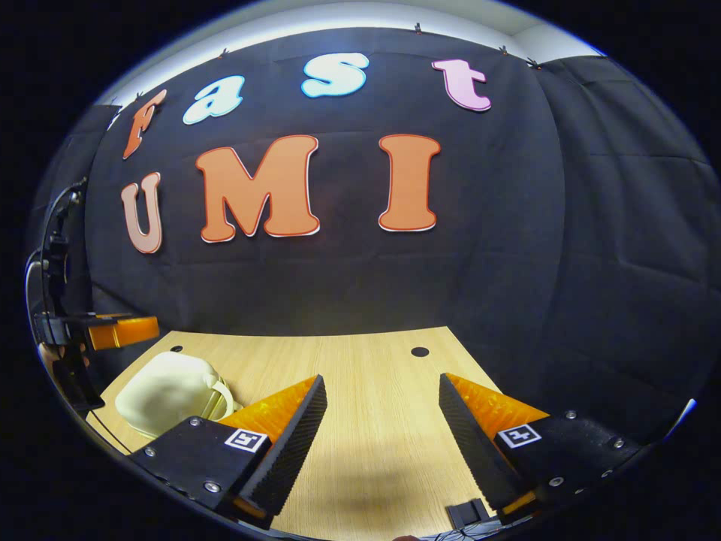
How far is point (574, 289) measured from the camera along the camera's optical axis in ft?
1.776

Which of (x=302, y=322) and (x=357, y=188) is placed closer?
(x=357, y=188)

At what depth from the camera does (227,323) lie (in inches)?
29.75

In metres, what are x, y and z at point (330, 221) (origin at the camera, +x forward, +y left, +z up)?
(0.645, 0.083, 0.152)

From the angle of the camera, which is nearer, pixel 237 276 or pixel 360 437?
pixel 360 437

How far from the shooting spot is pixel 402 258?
2.326 ft

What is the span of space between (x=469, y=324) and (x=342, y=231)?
1.965ft

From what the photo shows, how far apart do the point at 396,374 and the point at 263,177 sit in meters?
0.692

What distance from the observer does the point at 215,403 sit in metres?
0.365

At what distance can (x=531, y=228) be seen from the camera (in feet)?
2.042

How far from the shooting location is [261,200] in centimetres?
60.0

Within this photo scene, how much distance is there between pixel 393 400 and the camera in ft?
1.580

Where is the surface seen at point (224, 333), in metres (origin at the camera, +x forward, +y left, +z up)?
(0.775, 0.509, -0.262)

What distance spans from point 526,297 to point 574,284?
18.8cm

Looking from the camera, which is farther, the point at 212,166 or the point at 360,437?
the point at 212,166

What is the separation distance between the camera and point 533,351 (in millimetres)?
698

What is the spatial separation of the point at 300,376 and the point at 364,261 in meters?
0.412
